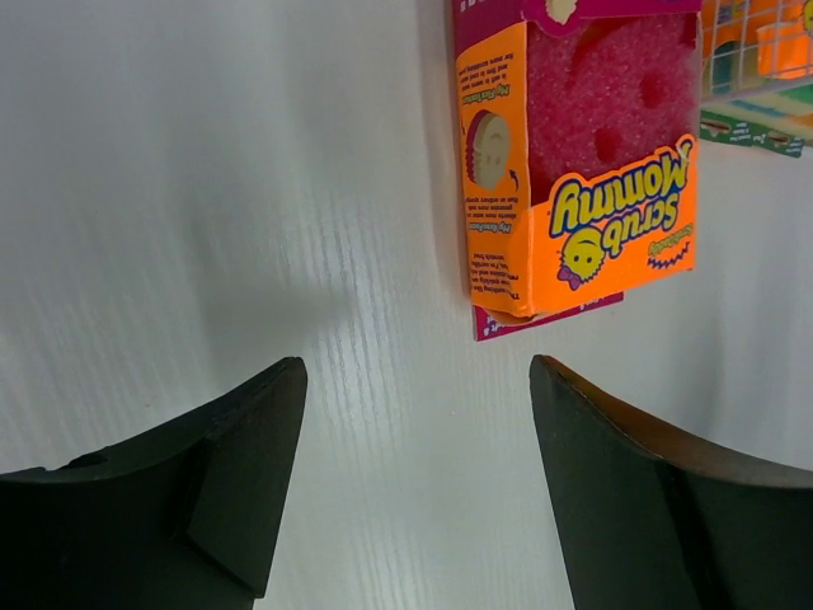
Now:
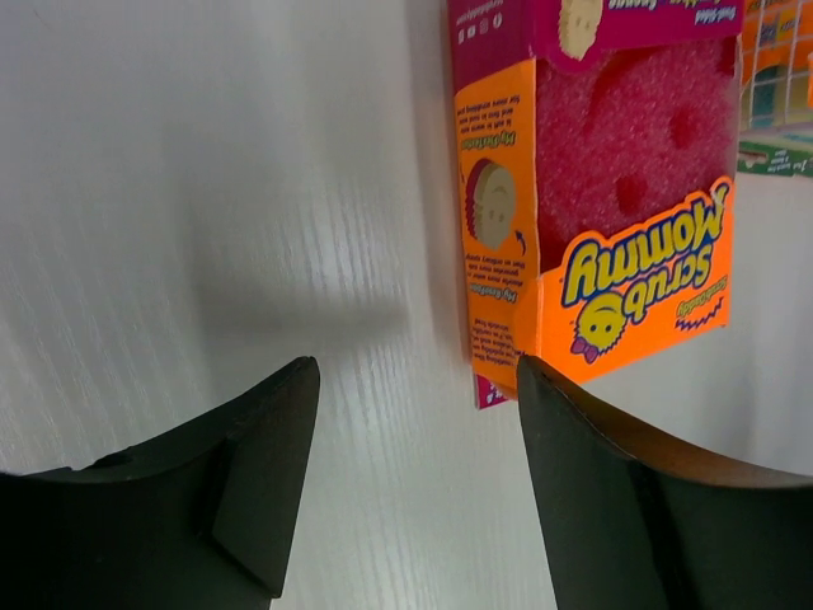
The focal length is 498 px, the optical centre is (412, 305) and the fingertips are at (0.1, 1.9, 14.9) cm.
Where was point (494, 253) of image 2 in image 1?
[491, 193]
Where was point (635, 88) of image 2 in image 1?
[610, 52]
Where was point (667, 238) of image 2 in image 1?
[639, 184]
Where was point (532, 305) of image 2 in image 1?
[524, 233]
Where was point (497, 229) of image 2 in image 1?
[493, 171]
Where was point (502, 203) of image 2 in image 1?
[498, 148]
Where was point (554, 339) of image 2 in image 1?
[543, 266]
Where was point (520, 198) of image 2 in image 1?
[513, 141]
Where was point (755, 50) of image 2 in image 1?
[714, 27]
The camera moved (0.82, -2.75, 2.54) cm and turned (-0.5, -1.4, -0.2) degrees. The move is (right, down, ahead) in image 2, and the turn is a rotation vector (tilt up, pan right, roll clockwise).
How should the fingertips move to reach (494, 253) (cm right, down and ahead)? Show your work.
Same point in image 1: (491, 193)
Lens distortion: small
Corrected for the turn = (491, 193) rotated by (0.5, 1.4, 0.2) degrees = (504, 188)
Shift in y = 188 - 253 = -65 px
Pixels from centre = 188 - 305 = -117 px
Depth = (focal length · move down - pixels from centre · move ahead) / shift = (498 · (-2.75) - (-117) · 2.54) / (-65) = (-1369.5 - (-297.18)) / (-65) = -1072.32 / (-65) = 16.5 cm
Right of the camera = (x - centre x) · depth / focal length = (494 - 412) · 16.5 / 498 = 2.7 cm
Down from the camera = (y - centre y) · depth / focal length = (253 - 305) · 16.5 / 498 = -1.7 cm
Offset = (right, down, depth) - fingertips = (2.7, -1.7, 16.5) - (0.1, 1.9, 14.9) = (2.6, -3.6, 1.6) cm
Between the fingers? no
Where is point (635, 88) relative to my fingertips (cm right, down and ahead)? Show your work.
Same point in image 1: (610, 52)
Lens distortion: small
Corrected for the turn = (610, 52) rotated by (0.5, 1.4, 0.2) degrees = (626, 45)
Shift in y = 45 - 88 = -43 px
Pixels from centre = 45 - 305 = -260 px
Depth = (focal length · move down - pixels from centre · move ahead) / shift = (498 · (-2.75) - (-260) · 2.54) / (-43) = (-1369.5 - (-660.4)) / (-43) = -709.1 / (-43) = 16.5 cm
Right of the camera ≈ 7.5 cm
Down from the camera ≈ -7.3 cm
Offset = (right, down, depth) - fingertips = (7.5, -7.3, 16.5) - (0.1, 1.9, 14.9) = (7.4, -9.2, 1.6) cm
Between the fingers? no
